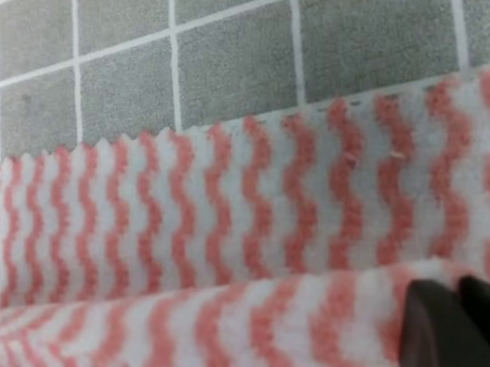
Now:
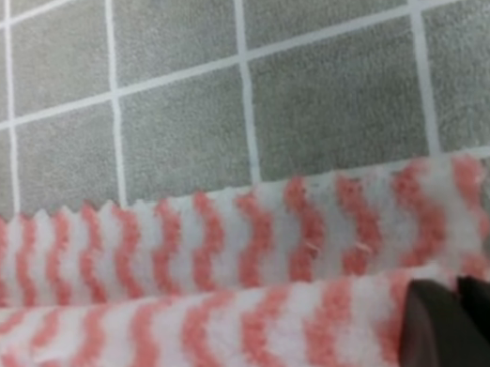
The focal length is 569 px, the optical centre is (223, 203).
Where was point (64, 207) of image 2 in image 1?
[123, 135]
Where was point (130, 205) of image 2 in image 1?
[184, 129]
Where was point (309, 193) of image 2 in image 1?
[350, 112]
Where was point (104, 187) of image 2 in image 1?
[161, 114]
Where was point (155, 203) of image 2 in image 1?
[208, 126]
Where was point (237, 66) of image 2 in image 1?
[287, 0]
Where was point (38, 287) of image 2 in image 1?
[99, 205]
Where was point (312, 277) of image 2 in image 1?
[350, 183]
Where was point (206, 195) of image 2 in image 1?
[256, 118]
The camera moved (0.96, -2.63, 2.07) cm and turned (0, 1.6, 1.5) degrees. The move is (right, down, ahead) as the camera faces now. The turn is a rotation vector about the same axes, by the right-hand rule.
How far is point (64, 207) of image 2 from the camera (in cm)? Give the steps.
Match in image 1: (123, 135)
Lens distortion: small
With the camera's turn undone = (123, 135) rotated by (0, -1.6, -1.5) degrees = (105, 137)
Parallax in y = 137 - 207 = -70 px
Pixels from centre = 137 - 203 = -66 px
Depth = (focal length * move down - pixels from centre * move ahead) / parallax = (569 * (-2.63) - (-66) * 2.07) / (-70) = (-1496.47 - (-136.62)) / (-70) = -1359.85 / (-70) = 19.4 cm
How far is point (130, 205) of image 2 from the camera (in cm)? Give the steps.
Match in image 1: (184, 129)
Lens distortion: small
With the camera's turn undone = (184, 129) rotated by (0, -1.6, -1.5) degrees = (166, 130)
Parallax in y = 130 - 205 = -75 px
Pixels from centre = 130 - 203 = -73 px
Depth = (focal length * move down - pixels from centre * move ahead) / parallax = (569 * (-2.63) - (-73) * 2.07) / (-75) = (-1496.47 - (-151.11)) / (-75) = -1345.36 / (-75) = 17.9 cm
